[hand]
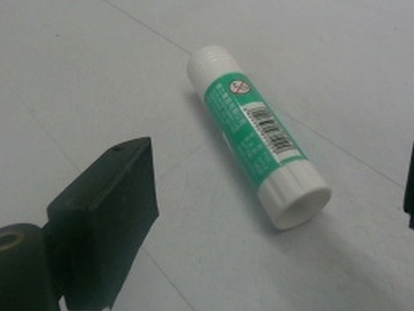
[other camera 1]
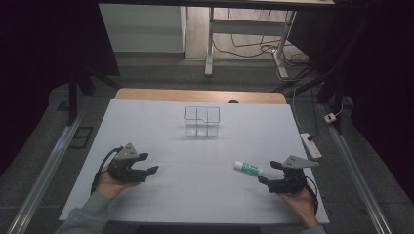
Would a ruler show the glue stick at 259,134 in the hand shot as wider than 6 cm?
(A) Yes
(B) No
B
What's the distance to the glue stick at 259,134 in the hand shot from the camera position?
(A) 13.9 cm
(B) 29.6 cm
A
